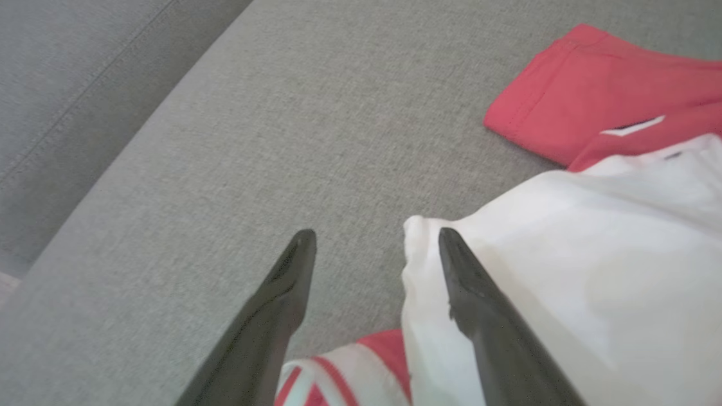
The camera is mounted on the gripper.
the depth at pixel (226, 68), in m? About 0.230m from the camera.
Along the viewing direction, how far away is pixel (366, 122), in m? I'd say 0.181m.
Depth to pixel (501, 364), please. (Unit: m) It's 0.061m away.
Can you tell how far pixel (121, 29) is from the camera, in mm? Somewhere near 313mm.
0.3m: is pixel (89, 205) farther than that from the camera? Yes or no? No.
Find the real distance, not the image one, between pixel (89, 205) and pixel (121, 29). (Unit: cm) ~21.4cm
